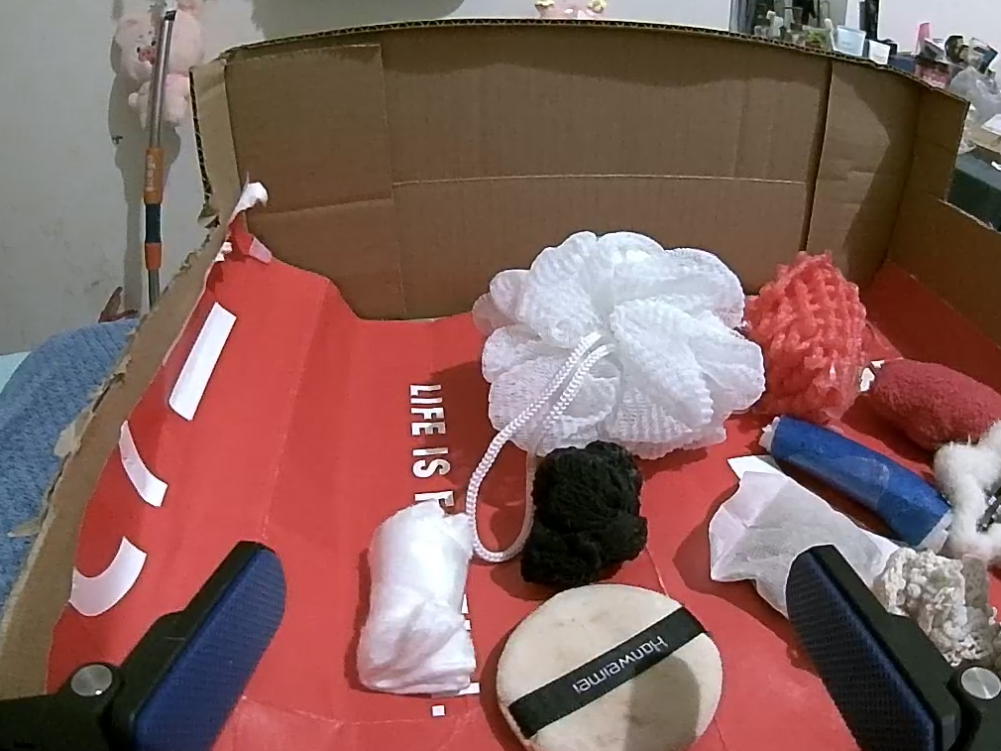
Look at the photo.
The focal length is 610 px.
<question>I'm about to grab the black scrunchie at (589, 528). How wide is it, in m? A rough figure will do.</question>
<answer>Approximately 0.03 metres.</answer>
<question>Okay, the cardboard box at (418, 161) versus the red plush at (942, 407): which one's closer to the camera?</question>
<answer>The red plush.</answer>
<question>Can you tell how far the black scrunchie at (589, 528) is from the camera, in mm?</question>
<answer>Approximately 157 millimetres.</answer>
